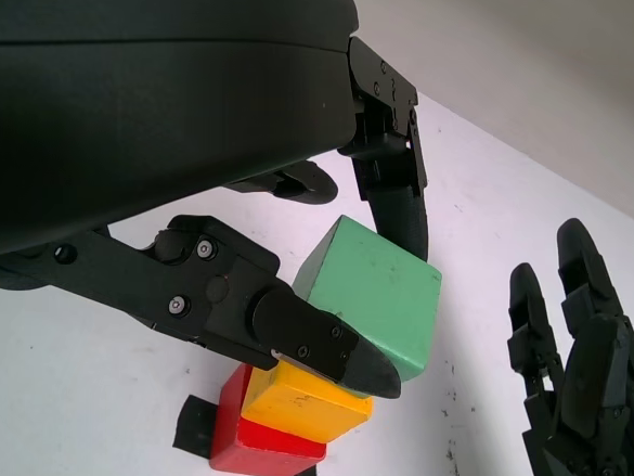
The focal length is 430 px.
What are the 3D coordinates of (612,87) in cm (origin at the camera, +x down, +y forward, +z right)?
(-20.3, 56.5, 40.0)

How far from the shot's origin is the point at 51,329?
0.756 ft

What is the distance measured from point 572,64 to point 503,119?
11.1 centimetres

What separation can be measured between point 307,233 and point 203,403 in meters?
0.152

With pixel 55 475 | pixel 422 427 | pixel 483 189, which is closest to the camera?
pixel 55 475

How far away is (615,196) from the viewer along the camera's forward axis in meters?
0.702

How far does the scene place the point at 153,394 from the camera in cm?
23.6

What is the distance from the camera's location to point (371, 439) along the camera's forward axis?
0.276 m

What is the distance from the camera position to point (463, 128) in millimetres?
516

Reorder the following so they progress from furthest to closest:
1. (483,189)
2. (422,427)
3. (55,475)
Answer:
(483,189)
(422,427)
(55,475)

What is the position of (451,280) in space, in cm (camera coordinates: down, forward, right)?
(3.8, 38.2, 12.1)

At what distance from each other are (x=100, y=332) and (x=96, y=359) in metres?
0.016

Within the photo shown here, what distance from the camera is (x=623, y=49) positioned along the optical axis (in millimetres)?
524

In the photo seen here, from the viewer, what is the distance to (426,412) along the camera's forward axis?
30.5 cm

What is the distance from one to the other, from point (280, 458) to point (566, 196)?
520 mm

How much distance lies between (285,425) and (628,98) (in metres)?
0.640

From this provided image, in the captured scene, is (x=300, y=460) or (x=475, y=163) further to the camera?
(x=475, y=163)

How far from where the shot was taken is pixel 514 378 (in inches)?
14.04

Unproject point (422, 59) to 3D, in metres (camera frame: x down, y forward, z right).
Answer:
(-0.246, 0.580, 0.145)

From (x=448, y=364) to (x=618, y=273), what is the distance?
13.01 inches

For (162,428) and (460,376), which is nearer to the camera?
(162,428)

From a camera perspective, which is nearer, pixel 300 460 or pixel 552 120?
pixel 300 460

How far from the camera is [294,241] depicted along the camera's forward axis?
0.336 m
